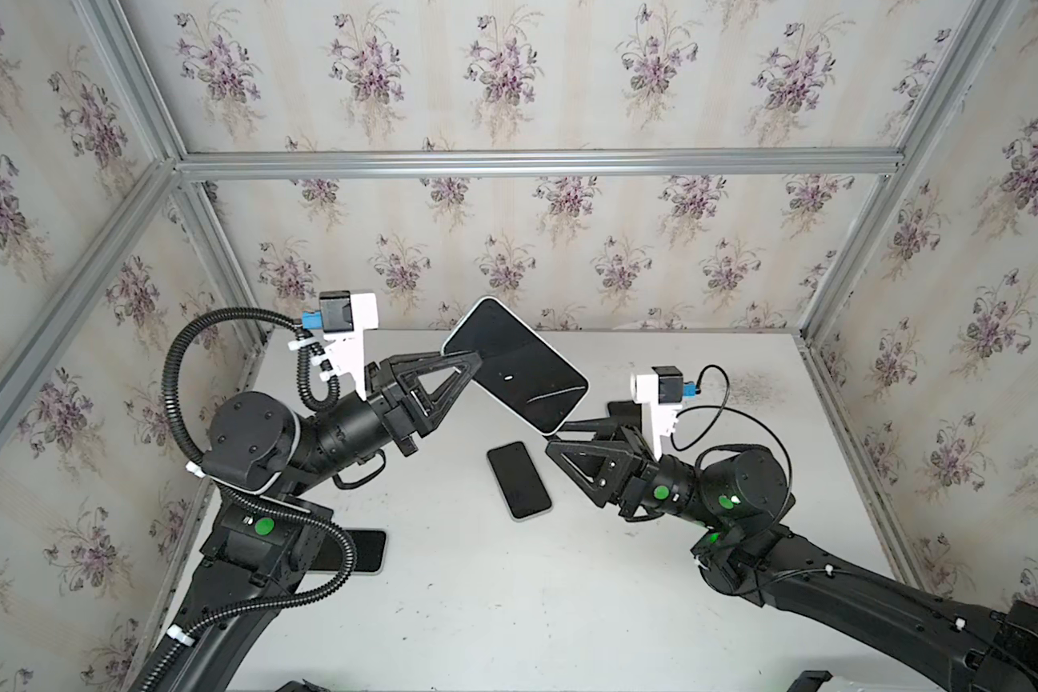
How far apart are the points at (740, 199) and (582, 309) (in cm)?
37.1
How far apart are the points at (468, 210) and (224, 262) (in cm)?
46.6
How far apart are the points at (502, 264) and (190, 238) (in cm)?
56.5
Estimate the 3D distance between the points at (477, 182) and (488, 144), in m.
0.073
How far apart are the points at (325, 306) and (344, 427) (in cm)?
10.4
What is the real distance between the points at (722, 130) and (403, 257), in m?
0.625
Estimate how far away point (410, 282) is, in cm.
120.1
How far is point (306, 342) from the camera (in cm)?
48.5
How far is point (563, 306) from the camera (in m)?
1.250
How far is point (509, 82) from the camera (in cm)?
94.1
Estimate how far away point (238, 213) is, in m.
1.109
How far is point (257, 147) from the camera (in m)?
1.012
